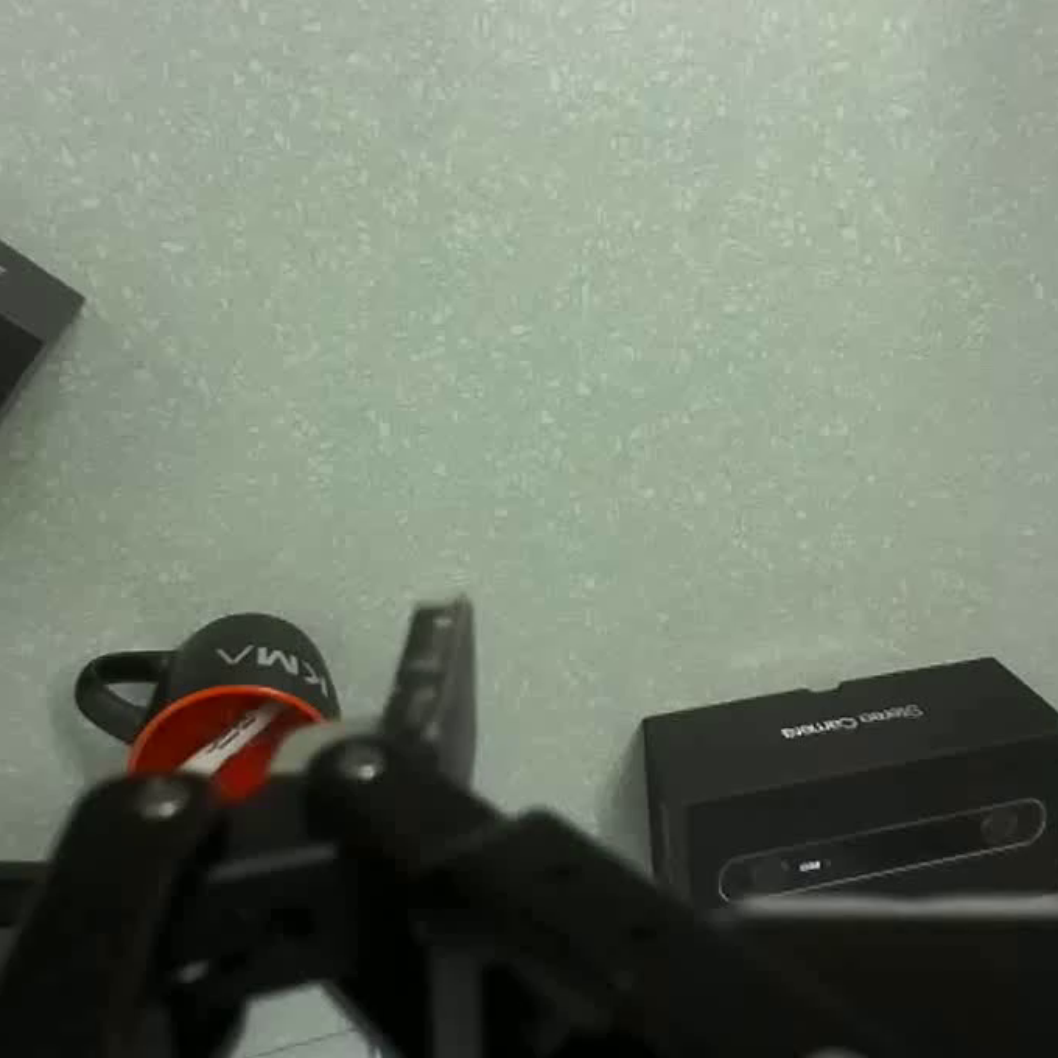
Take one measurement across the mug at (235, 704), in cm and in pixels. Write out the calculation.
Physical size: about 8.6 cm
Edges: (124, 741), (328, 675)
Size in the image = sqrt((328 - 124)^2 + (741 - 675)^2) = 214 px
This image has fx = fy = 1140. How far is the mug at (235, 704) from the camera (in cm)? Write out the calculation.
Distance = focal length * physical size / size in the image = 1140 * 8.6 / 214 = 45.8 cm
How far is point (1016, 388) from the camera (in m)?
0.573
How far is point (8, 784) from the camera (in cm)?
54.9
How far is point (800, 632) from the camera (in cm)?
60.0
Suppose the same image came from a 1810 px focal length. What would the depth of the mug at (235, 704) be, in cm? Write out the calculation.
Distance = focal length * physical size / size in the image = 1810 * 8.6 / 214 = 72.7 cm
